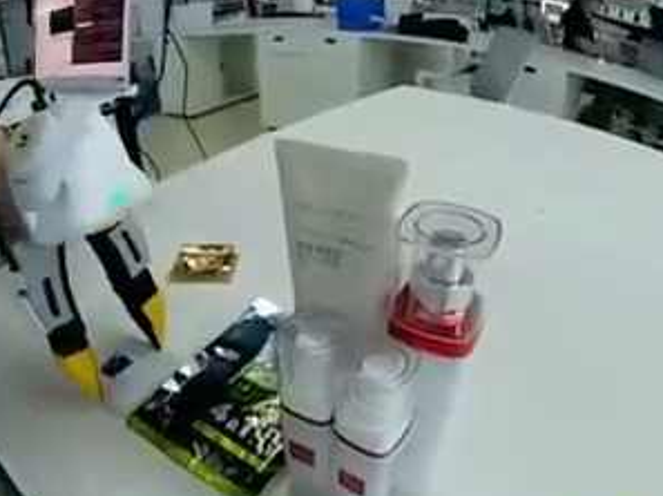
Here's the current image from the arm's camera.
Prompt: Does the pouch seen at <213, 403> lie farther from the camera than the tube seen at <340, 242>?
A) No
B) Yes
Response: B) Yes

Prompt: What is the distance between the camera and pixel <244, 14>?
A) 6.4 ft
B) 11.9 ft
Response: B) 11.9 ft

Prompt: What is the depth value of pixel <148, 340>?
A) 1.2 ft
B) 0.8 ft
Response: A) 1.2 ft

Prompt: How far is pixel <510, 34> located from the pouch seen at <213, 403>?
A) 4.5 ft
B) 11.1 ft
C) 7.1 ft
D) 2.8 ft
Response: C) 7.1 ft

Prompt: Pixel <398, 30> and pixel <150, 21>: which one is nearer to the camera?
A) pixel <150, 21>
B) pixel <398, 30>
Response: B) pixel <398, 30>

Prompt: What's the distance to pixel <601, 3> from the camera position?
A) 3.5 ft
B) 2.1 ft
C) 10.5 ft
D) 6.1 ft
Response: C) 10.5 ft

